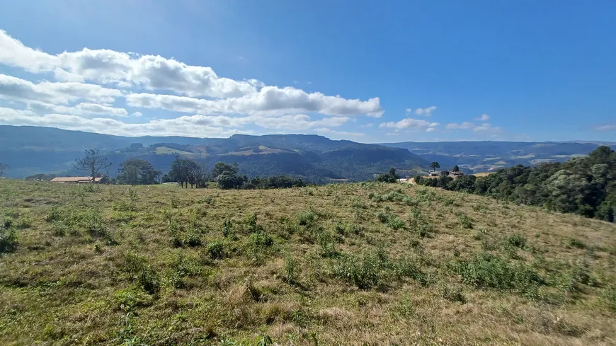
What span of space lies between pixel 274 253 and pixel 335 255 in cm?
282

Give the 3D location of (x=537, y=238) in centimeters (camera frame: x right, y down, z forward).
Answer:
(1524, 437, 1605)

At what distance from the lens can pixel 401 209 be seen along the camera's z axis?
22203mm

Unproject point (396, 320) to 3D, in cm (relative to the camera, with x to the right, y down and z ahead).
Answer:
(224, 374, 614)

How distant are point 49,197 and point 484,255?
27.6m

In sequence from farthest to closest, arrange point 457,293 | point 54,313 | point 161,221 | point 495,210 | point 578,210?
point 578,210 > point 495,210 > point 161,221 > point 457,293 > point 54,313

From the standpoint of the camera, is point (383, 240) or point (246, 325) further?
point (383, 240)

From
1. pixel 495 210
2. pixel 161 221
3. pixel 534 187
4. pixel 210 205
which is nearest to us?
pixel 161 221

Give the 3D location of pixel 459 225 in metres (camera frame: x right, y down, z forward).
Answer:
(11.33, 3.91, 18.05)

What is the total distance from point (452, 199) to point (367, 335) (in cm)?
2531

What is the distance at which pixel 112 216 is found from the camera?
13492 millimetres

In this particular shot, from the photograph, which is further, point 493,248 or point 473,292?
point 493,248

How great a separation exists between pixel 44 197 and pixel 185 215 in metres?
10.6

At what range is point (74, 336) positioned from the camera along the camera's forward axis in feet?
16.3

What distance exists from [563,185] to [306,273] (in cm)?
7703

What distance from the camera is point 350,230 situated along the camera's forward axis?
48.6 ft

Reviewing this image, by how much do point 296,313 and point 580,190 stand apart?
3117 inches

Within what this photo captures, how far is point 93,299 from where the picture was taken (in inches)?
250

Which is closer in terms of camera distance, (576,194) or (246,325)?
(246,325)

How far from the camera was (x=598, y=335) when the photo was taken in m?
5.68

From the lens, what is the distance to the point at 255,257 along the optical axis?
10312mm

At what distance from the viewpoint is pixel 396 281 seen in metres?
9.11

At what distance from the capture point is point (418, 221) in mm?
17906
